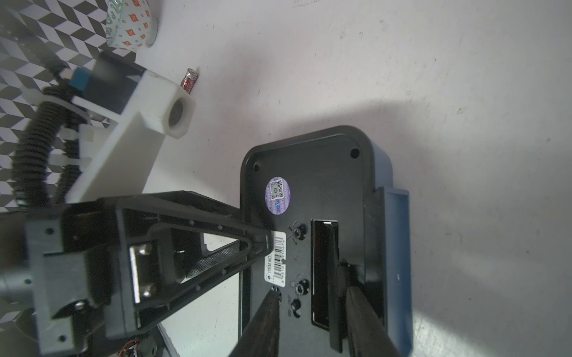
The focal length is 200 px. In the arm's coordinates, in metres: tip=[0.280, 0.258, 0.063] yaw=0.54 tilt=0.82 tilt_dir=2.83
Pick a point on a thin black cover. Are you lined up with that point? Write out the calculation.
Thin black cover: pixel (335, 297)
Where the gripper would land if lowered straight down: (309, 287)
Gap right in the picture ≈ 0.018 m
Gap up in the picture ≈ 0.002 m
Picture right, in the arm's axes = (cos(yaw), sin(yaw)) = (cos(0.54), sin(0.54)) = (0.858, 0.514)
Picture up, in the arm's axes = (-sin(yaw), cos(yaw)) = (-0.514, 0.858)
Move = gap right * picture right + gap up * picture up = 0.018 * (0.858, 0.514) + 0.002 * (-0.514, 0.858) = (0.014, 0.011) m
Target = tip + move = (0.280, 0.258) + (0.014, 0.011) = (0.294, 0.269) m
Length of the move = sqrt(0.014^2 + 0.011^2) = 0.018 m
Lined up (within 0.02 m)? 0.018 < 0.02, so yes
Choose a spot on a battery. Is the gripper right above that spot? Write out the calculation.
Battery: pixel (189, 80)
Where the gripper would land if lowered straight down: (309, 287)
Gap right in the picture ≈ -0.207 m
Gap up in the picture ≈ 0.202 m
Picture right, in the arm's axes = (cos(yaw), sin(yaw)) = (cos(0.54), sin(0.54)) = (0.858, 0.514)
Picture up, in the arm's axes = (-sin(yaw), cos(yaw)) = (-0.514, 0.858)
Move = gap right * picture right + gap up * picture up = -0.207 * (0.858, 0.514) + 0.202 * (-0.514, 0.858) = (-0.281, 0.067) m
Target = tip + move = (0.280, 0.258) + (-0.281, 0.067) = (-0.001, 0.325) m
Length of the move = sqrt((-0.281)^2 + 0.067^2) = 0.289 m
Lined up (within 0.02 m)? 0.289 >= 0.02, so no
